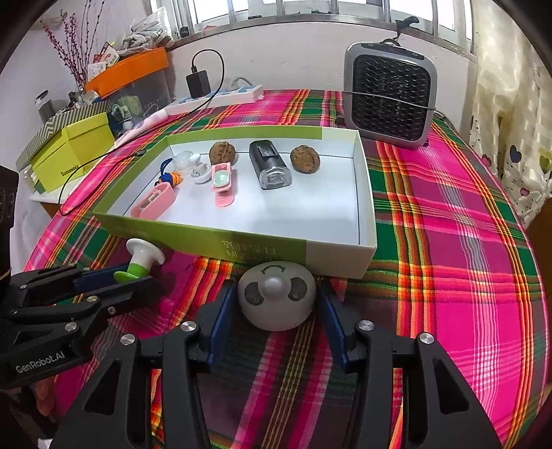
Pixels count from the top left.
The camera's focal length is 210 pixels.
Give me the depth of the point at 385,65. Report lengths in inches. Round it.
6 inches

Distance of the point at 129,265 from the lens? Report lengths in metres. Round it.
0.13 metres

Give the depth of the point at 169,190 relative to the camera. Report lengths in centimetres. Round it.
19 centimetres

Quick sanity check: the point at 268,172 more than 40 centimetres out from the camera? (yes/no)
no

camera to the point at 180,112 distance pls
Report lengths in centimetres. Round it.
42 centimetres

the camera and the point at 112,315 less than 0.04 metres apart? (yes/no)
no

